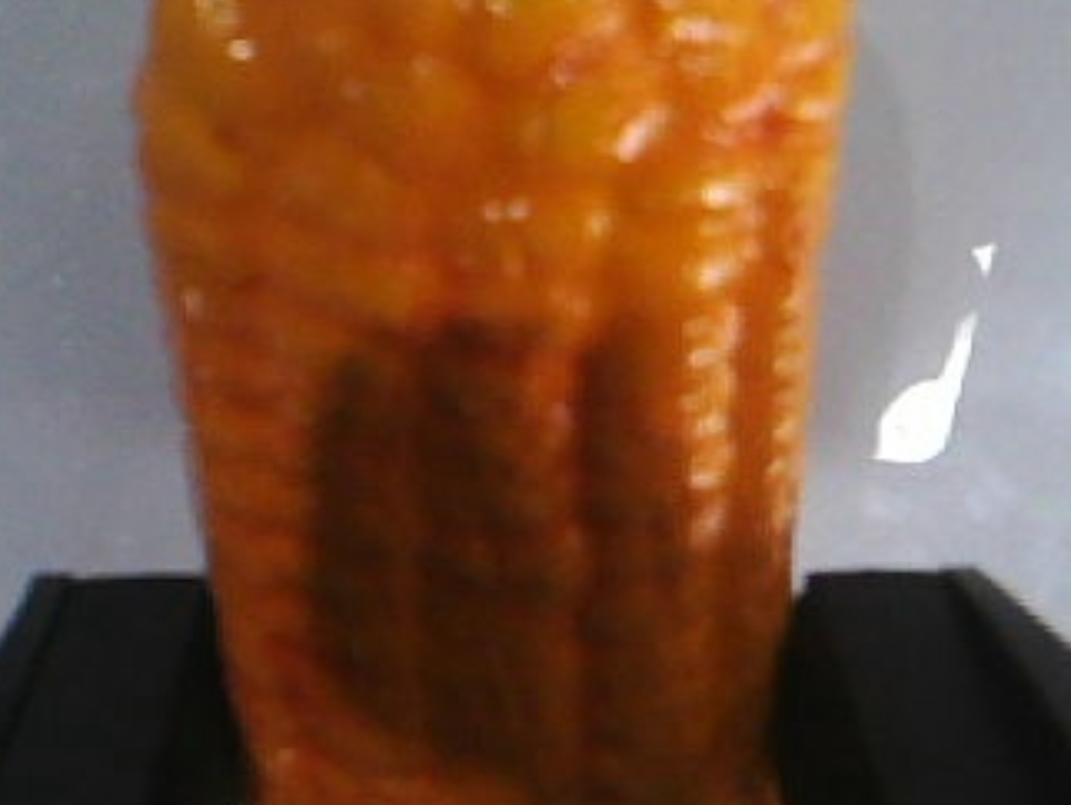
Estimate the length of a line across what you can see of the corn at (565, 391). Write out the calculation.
True size ≈ 3.8 cm
Opposite edges: (177, 361), (803, 411)
Size in pixels = √((803 - 177)² + (411 - 361)²) = 628 px
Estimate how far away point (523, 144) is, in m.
0.086
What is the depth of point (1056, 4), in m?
0.126
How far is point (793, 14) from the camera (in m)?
0.090
